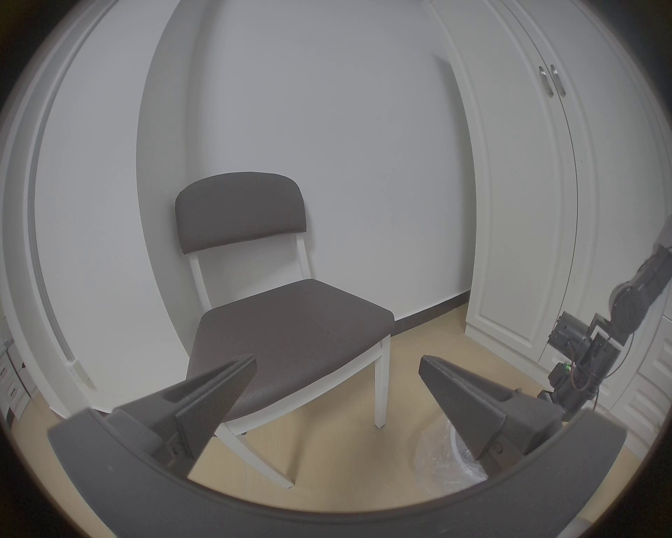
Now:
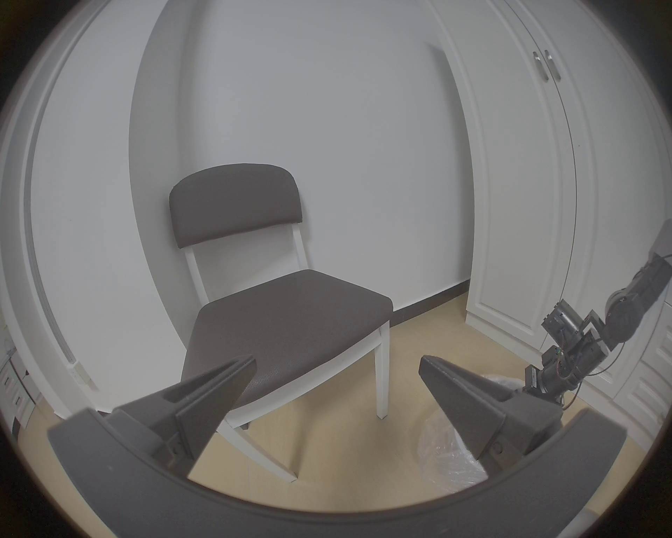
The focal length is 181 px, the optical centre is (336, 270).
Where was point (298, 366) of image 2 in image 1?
[301, 377]
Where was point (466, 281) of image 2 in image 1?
[467, 292]
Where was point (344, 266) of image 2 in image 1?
[346, 276]
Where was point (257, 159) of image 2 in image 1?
[263, 168]
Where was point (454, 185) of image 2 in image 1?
[456, 197]
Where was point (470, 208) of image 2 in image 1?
[472, 220]
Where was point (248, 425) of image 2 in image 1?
[247, 432]
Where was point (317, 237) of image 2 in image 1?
[321, 247]
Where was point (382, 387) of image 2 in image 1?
[381, 397]
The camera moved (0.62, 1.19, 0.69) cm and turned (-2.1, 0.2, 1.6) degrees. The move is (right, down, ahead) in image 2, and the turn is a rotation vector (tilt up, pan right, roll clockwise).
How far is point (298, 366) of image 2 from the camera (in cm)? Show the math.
Match in image 1: (301, 377)
Lens distortion: too large to triangulate
Depth ≈ 22.3 cm
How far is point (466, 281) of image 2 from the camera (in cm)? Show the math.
Match in image 1: (467, 292)
Lens distortion: too large to triangulate
Depth ≈ 105.7 cm
